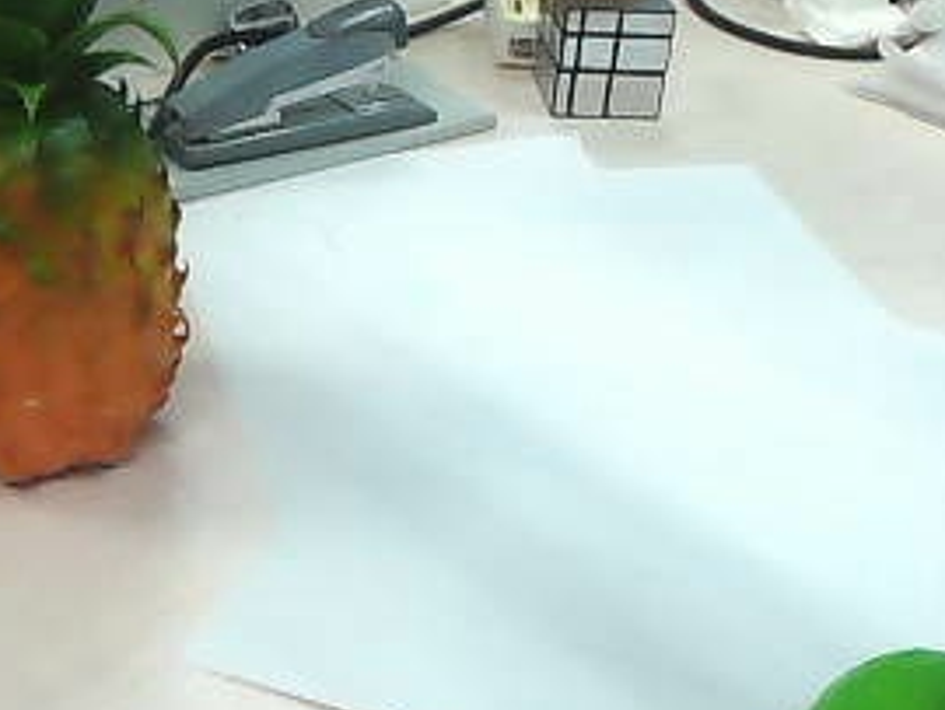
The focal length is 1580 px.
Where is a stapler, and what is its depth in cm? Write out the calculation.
Position in the image: (292, 96)
Opposite edges: (268, 43), (302, 149)
Apparent size = √((302 − 268)² + (149 − 43)²) = 111 px
Physical size ≈ 5.0 cm
Distance from the camera = focal length × physical size ÷ apparent size = 1580 × 5.0 ÷ 111 = 71.2 cm
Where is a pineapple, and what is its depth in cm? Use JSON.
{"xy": [19, 271], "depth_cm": 46.8}
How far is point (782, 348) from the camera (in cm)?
64.3
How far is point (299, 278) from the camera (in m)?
0.65
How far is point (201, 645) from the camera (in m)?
0.47
